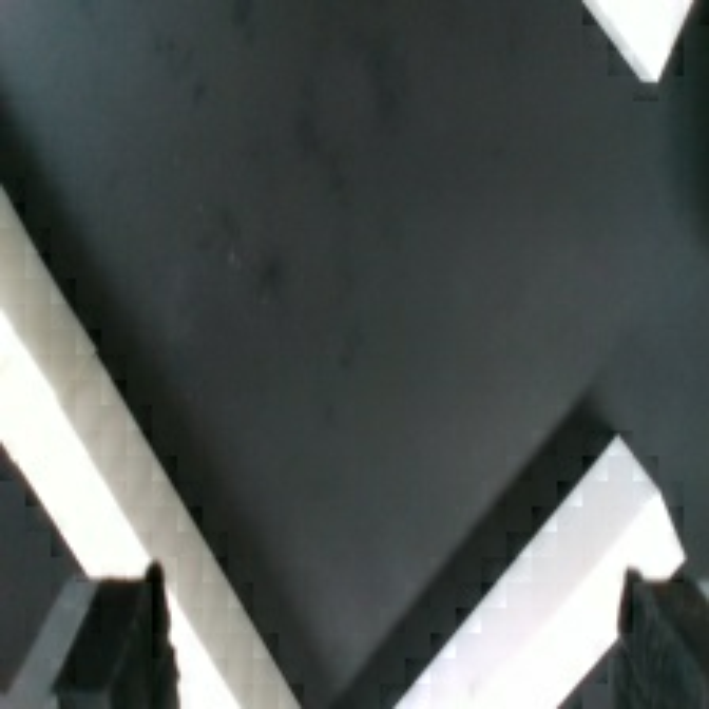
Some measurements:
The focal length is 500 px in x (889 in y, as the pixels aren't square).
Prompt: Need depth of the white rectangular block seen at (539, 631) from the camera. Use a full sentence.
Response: Measured from the camera, the white rectangular block seen at (539, 631) is 19.0 cm away.

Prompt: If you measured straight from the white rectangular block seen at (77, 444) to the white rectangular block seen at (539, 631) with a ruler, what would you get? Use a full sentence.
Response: The distance separating the white rectangular block seen at (77, 444) and the white rectangular block seen at (539, 631) is roughly 17.0 cm.

